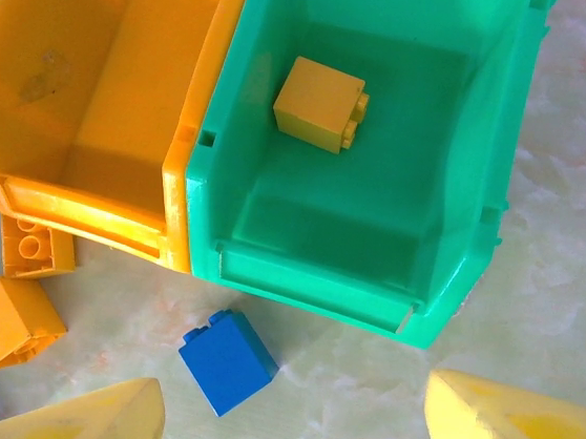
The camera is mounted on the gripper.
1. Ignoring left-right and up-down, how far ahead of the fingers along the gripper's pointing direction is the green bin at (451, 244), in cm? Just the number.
8.3
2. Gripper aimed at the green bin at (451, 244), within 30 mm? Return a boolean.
false
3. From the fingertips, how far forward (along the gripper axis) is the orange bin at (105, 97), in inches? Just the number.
7.9
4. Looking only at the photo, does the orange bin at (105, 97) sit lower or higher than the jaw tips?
higher
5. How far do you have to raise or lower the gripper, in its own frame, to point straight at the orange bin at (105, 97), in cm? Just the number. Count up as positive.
4.2
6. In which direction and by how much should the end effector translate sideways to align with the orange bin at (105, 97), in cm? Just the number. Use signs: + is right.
-11.6
